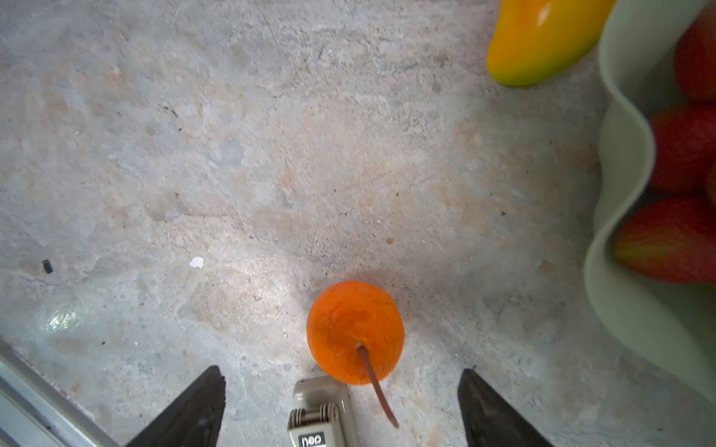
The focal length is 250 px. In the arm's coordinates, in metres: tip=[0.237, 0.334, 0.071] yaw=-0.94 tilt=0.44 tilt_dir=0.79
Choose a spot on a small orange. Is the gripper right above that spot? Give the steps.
Small orange: pixel (354, 329)
Spot straight below the gripper: (355, 345)
Error right in the image ≈ 0.000 m
Error up in the image ≈ 0.006 m
Image right, in the arm's axes = (cos(yaw), sin(yaw)) = (cos(-0.94), sin(-0.94)) = (0.590, -0.808)
Image up, in the arm's axes = (-sin(yaw), cos(yaw)) = (0.808, 0.590)
Move = error right × image right + error up × image up = 0.000 × (0.590, -0.808) + 0.006 × (0.808, 0.590) = (0.005, 0.004) m
Goal = tip + move = (0.237, 0.334) + (0.005, 0.004) = (0.242, 0.338) m
Length of the move = √(0.005² + 0.004²) = 0.006 m
Lined up (within 0.02 m)? 0.006 < 0.02, so yes
